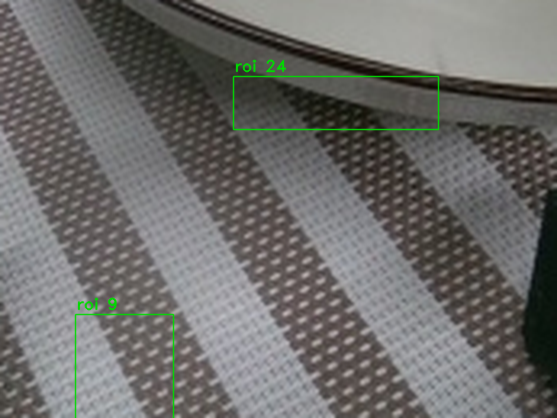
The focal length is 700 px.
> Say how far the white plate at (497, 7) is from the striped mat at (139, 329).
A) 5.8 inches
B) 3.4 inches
B)
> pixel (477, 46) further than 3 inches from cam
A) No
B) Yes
B)
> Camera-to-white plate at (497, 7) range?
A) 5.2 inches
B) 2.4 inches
A)
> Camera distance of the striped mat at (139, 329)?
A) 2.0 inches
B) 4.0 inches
B)
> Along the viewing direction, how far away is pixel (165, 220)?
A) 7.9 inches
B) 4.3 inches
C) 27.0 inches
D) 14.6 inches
B)
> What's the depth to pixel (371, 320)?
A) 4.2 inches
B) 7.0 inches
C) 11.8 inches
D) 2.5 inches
A)
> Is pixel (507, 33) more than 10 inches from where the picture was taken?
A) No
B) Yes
A)
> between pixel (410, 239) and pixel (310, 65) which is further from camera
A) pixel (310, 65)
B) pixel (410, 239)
B)
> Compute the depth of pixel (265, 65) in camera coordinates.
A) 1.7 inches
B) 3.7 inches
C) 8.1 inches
B)
